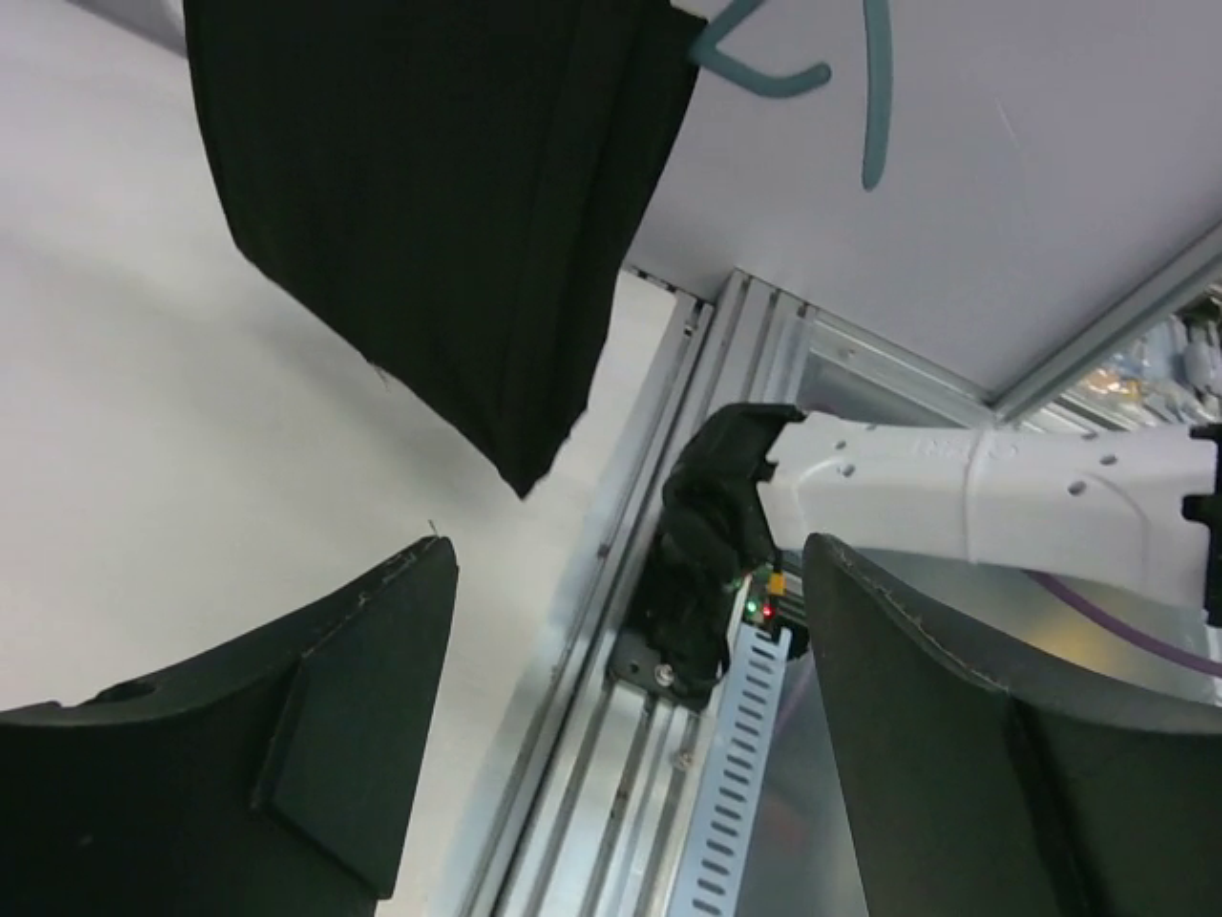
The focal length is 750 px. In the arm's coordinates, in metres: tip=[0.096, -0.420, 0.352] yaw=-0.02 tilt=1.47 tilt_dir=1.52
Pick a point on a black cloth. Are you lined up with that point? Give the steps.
Black cloth: pixel (440, 170)
Where the gripper would land if it went straight down: (460, 811)
Error right in the picture ≈ -0.060 m
Error up in the picture ≈ 0.201 m
Picture right, in the arm's axes = (cos(yaw), sin(yaw)) = (cos(-0.02), sin(-0.02)) = (1.000, -0.020)
Picture up, in the arm's axes = (-sin(yaw), cos(yaw)) = (0.020, 1.000)
Move = error right · picture right + error up · picture up = -0.060 · (1.000, -0.020) + 0.201 · (0.020, 1.000) = (-0.056, 0.202) m
New position = tip + move = (0.096, -0.420) + (-0.056, 0.202) = (0.040, -0.218) m
Length of the move = √((-0.056)² + 0.202²) = 0.210 m
Lined up (within 0.02 m)? 0.210 ≥ 0.02, so no
